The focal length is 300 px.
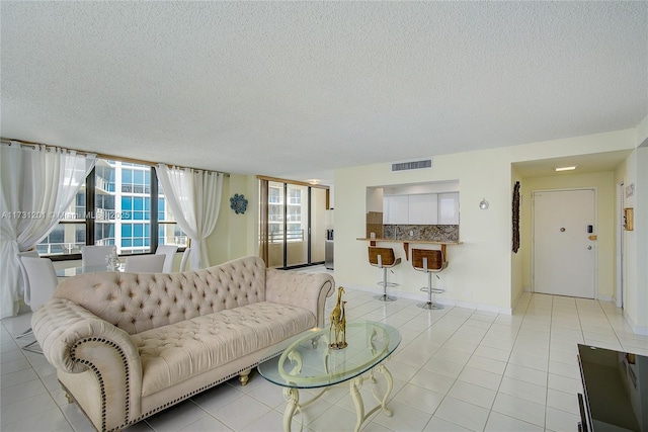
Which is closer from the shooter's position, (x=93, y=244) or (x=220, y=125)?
(x=220, y=125)

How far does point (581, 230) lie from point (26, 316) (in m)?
9.08

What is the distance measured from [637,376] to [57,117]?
208 inches

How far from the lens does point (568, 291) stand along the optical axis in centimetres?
562

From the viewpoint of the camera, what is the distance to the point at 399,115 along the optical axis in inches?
127

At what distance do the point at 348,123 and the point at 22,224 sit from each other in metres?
4.92

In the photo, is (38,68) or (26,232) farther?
(26,232)

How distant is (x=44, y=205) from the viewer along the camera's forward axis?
457 centimetres

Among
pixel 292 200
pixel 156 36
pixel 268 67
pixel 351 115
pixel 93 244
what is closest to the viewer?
pixel 156 36

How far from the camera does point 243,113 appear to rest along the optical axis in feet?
10.5

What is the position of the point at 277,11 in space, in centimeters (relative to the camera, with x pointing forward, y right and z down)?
(164, -25, -111)

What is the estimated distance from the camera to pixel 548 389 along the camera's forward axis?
2.46 m

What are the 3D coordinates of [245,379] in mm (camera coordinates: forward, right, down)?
(2498, -646, 1351)

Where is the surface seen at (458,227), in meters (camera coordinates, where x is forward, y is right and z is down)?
(5.52, 2.44, 0.20)

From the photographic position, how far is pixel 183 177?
636 cm

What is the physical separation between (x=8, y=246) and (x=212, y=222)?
3.20m

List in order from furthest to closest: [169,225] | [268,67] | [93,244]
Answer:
[169,225], [93,244], [268,67]

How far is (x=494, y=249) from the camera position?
4676 mm

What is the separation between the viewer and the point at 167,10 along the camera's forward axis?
64.2 inches

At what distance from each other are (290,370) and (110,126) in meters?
3.62

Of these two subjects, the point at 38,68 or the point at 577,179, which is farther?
the point at 577,179

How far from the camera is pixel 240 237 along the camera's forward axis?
758cm

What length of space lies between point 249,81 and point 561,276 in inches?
252
